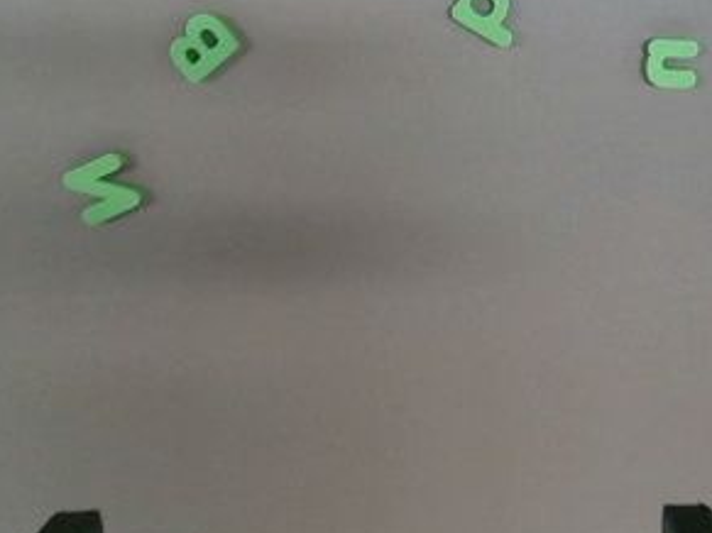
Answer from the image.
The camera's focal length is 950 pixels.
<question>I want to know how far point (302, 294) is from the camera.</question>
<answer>roughly 0.500 m</answer>
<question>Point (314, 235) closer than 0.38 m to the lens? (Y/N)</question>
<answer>N</answer>
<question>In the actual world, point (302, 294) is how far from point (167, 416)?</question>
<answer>roughly 0.103 m</answer>
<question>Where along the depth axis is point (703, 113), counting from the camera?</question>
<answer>roughly 0.447 m</answer>
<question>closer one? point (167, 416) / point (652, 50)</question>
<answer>point (652, 50)</answer>
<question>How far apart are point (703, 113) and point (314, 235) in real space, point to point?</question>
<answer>roughly 0.204 m</answer>
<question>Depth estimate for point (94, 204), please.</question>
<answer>roughly 0.489 m</answer>
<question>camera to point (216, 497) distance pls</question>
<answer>roughly 0.543 m</answer>
